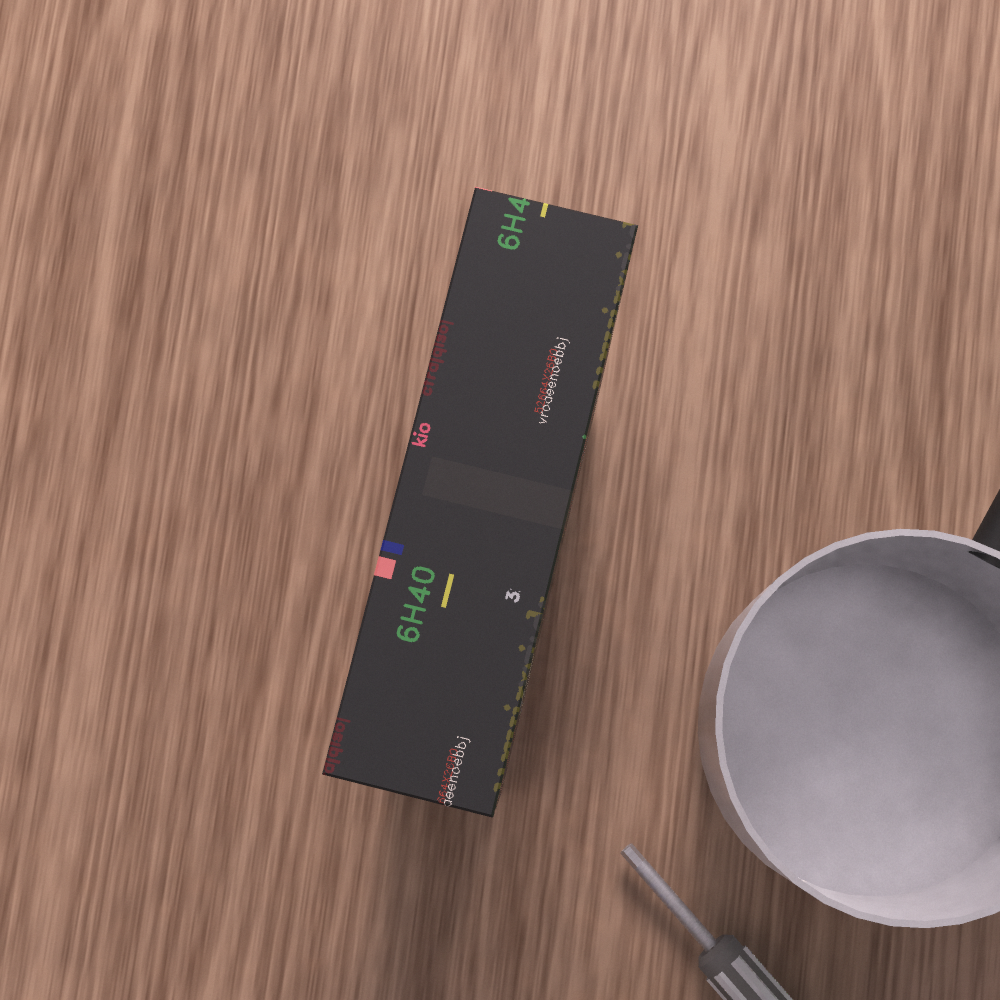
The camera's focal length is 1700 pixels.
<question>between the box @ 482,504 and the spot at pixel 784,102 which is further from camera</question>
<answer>spot at pixel 784,102</answer>
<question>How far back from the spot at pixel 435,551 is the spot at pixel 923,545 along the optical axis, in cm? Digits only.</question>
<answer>23.2</answer>
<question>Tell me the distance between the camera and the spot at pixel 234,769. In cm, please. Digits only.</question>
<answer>82.3</answer>
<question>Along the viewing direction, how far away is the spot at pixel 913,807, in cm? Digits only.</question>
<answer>81.3</answer>
